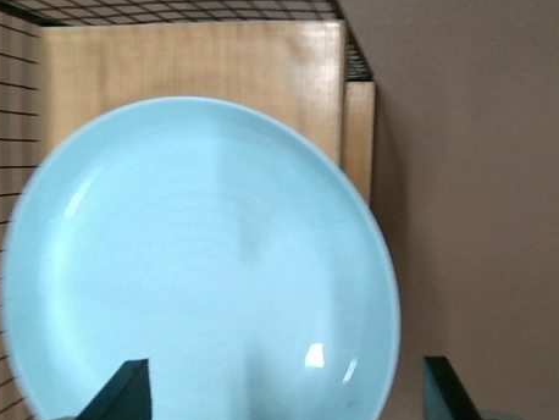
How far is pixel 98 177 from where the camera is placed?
0.20m

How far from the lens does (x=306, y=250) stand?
18.4 cm

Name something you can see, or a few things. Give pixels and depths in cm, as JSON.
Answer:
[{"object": "plate", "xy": [192, 292], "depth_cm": 20.0}]

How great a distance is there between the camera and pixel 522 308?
334mm

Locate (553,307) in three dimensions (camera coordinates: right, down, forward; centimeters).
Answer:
(19.9, 7.1, 32.8)

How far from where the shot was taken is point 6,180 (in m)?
0.45

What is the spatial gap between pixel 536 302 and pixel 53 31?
34.7cm

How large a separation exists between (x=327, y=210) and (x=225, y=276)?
0.170 feet

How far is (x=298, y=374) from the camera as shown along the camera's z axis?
0.19 m

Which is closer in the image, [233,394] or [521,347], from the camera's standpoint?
[233,394]

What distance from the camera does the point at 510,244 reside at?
33.3 cm

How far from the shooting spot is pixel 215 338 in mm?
200

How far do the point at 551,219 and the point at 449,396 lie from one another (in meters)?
0.26

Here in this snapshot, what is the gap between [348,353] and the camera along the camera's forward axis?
18.2cm

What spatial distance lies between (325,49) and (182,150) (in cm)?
7.2

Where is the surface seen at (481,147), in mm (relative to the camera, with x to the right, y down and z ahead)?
(147, -46, 332)

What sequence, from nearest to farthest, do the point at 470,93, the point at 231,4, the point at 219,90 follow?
the point at 219,90 < the point at 470,93 < the point at 231,4

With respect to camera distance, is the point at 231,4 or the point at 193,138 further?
the point at 231,4
